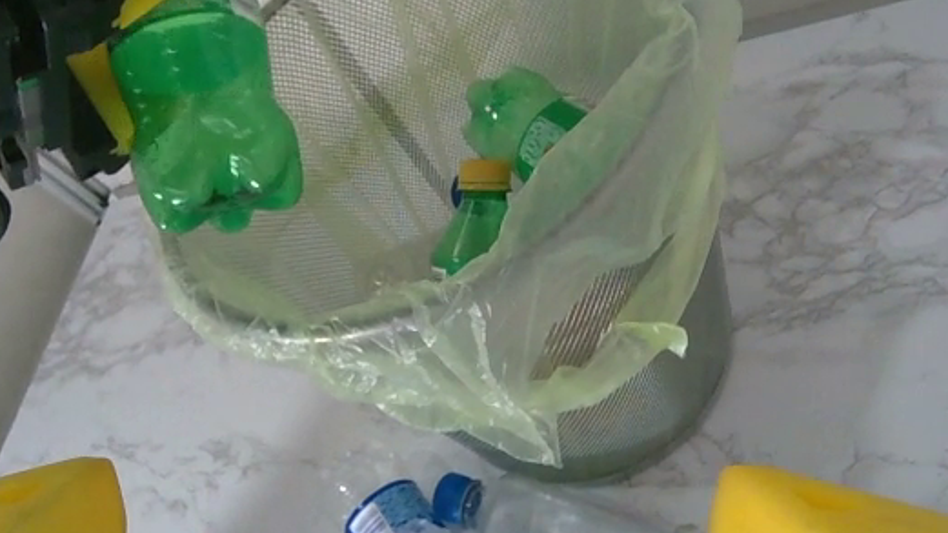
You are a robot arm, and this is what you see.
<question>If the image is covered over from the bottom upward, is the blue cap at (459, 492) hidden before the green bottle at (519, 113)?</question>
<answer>yes</answer>
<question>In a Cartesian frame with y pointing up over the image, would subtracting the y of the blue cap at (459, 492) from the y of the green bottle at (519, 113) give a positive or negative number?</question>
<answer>positive</answer>
